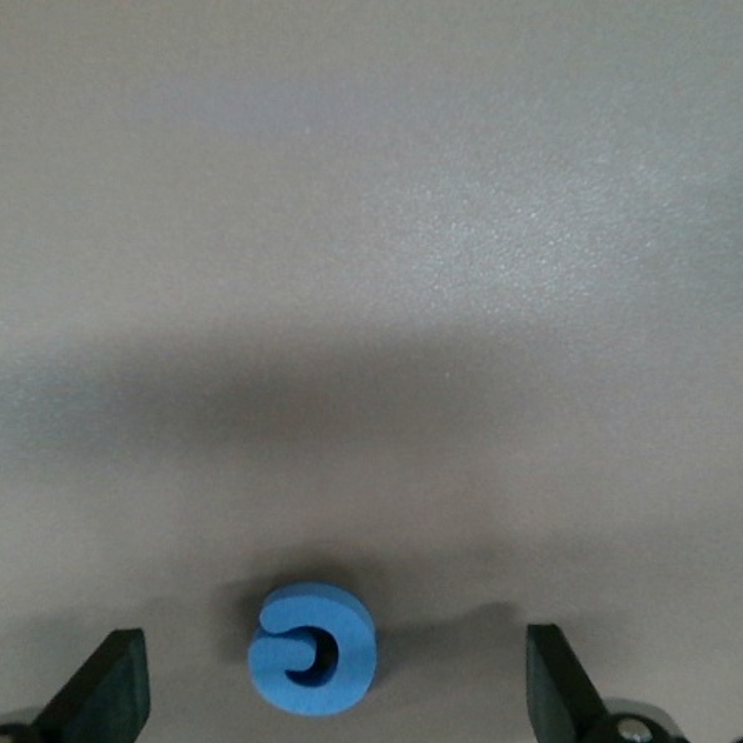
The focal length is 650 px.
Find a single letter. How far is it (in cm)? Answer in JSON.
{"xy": [314, 648], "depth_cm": 15.9}
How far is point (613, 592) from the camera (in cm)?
16.0
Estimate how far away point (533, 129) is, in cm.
14.7
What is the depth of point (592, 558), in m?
0.159
